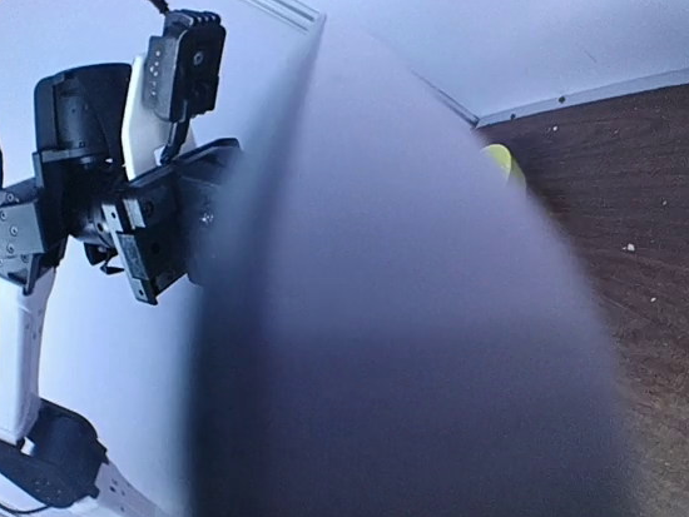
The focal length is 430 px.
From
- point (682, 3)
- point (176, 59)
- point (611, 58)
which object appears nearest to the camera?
point (176, 59)

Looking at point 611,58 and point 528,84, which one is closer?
point 611,58

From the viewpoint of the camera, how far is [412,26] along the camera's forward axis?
51.4cm

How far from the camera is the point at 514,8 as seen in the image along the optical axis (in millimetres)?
379

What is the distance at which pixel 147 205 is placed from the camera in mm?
187

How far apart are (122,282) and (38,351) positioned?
282 millimetres

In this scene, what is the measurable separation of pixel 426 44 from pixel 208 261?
47.8cm

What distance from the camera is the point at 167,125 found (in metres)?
0.203

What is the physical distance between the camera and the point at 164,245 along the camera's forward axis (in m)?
0.211

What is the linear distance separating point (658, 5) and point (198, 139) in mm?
591

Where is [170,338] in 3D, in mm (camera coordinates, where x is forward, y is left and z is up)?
(597, 261, -121)

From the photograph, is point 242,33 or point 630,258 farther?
point 242,33

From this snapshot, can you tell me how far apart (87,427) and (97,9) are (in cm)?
58.5

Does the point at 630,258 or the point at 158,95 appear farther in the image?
the point at 630,258

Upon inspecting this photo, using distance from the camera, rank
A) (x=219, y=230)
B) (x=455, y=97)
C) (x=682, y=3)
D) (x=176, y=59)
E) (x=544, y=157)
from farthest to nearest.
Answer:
(x=455, y=97)
(x=544, y=157)
(x=682, y=3)
(x=219, y=230)
(x=176, y=59)

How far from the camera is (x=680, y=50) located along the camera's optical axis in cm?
28.2

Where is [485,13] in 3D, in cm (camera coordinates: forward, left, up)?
(41.5, -16.1, 28.3)

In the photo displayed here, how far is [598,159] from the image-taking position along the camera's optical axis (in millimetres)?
368

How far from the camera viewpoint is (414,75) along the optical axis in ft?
2.098

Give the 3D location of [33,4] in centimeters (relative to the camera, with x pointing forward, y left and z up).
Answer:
(46.1, 49.6, 39.8)

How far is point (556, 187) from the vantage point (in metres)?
0.410

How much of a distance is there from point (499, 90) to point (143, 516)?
0.715 meters

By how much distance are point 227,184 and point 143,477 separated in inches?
23.27
